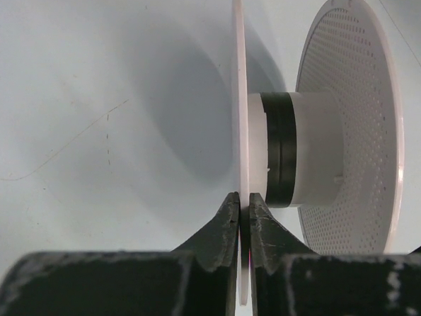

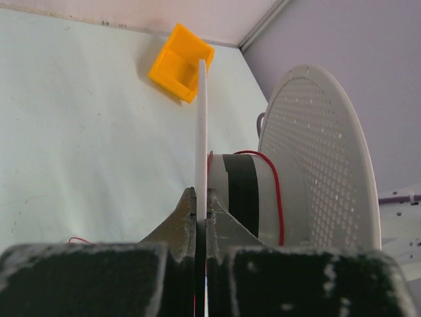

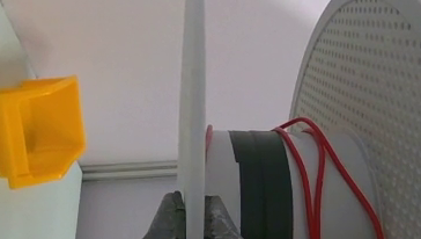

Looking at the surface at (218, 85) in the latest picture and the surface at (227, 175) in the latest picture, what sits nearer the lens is the surface at (227, 175) in the latest picture.
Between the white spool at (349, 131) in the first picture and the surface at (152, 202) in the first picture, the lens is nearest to the white spool at (349, 131) in the first picture.
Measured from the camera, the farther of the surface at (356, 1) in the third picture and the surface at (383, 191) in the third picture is the surface at (356, 1) in the third picture.
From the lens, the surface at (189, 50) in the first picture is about 31.3 centimeters away.
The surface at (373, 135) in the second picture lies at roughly 78.5 centimeters from the camera.
